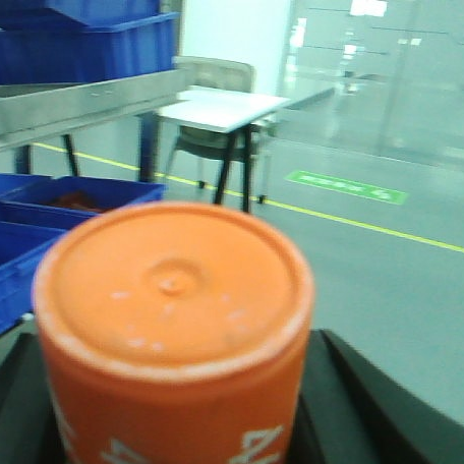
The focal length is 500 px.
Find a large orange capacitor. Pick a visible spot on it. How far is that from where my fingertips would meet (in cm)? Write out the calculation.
Where the fingertips would meet: pixel (171, 350), depth ≈ 12.0 cm
Large orange capacitor: pixel (174, 346), depth ≈ 7.3 cm
Forward = object depth - fingertip depth = 7.3 - 12.0 = -4.7 cm
Right of the fingertips ≈ 0.0 cm
Down from the fingertips ≈ -1.2 cm
Distance = √(forward² + right² + down²) = √((-4.7)² + 0.0² + (-1.2)²) = 4.9 cm
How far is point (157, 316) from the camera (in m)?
0.08
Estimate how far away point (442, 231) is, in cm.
396.3
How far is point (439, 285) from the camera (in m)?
3.19
